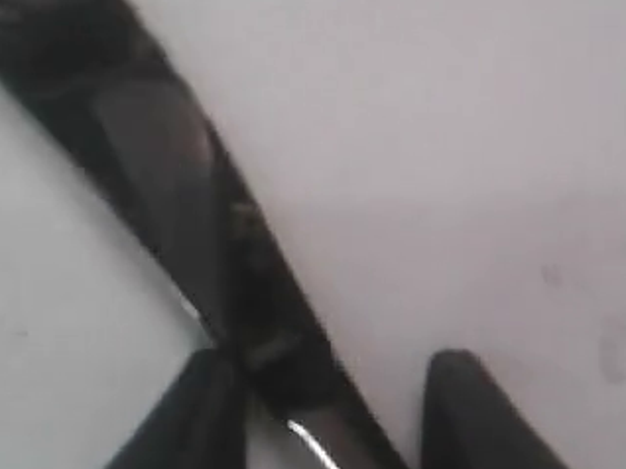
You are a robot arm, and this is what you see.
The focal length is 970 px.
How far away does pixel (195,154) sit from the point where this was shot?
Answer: 114 millimetres
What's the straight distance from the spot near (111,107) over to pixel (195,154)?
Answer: 11 millimetres
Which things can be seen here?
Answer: a glossy dark strip, two dark gripper tips, a pale surface
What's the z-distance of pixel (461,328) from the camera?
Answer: 128 millimetres
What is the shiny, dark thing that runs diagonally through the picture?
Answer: It is a long, flat, glossy dark strip with a bright glint along its edge, but it's too blurry to say exactly what it is.
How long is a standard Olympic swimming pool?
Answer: 50 metres
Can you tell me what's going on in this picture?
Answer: A blurry close-up shows a long, glossy dark object lying across a pale surface, with two dark gripper tips poking in from the bottom.
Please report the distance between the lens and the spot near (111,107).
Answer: 112 millimetres
